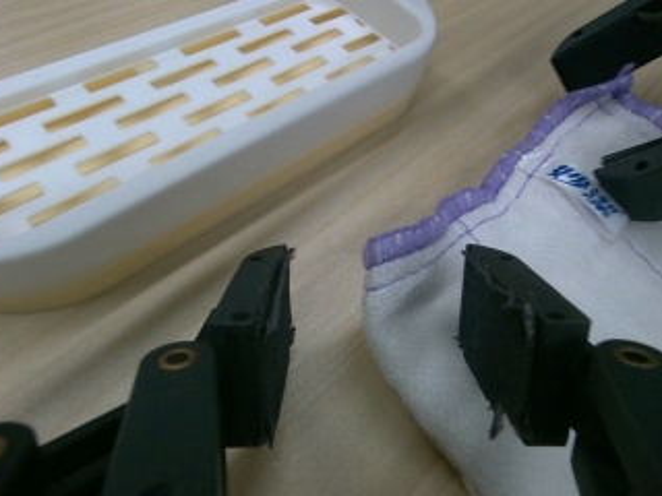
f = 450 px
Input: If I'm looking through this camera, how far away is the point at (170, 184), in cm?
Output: 10.4 centimeters
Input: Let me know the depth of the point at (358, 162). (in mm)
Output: 148 millimeters
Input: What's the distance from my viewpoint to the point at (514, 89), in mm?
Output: 179 millimeters
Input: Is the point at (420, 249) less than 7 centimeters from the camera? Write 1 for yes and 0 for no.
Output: 0
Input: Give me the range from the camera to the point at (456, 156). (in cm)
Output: 15.5 centimeters
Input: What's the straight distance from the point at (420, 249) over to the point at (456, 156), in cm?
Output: 6.9 centimeters
